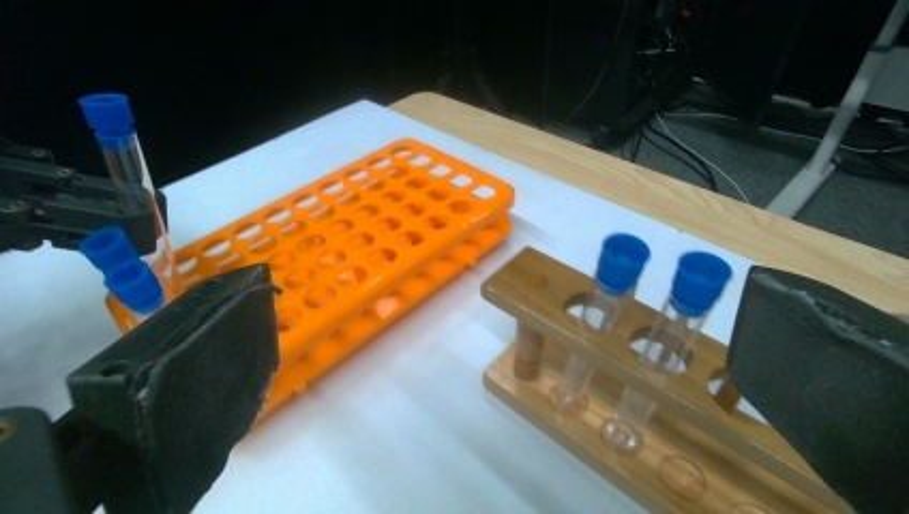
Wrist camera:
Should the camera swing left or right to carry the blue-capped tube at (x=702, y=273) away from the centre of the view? Left
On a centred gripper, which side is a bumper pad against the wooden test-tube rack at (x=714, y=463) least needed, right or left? Left
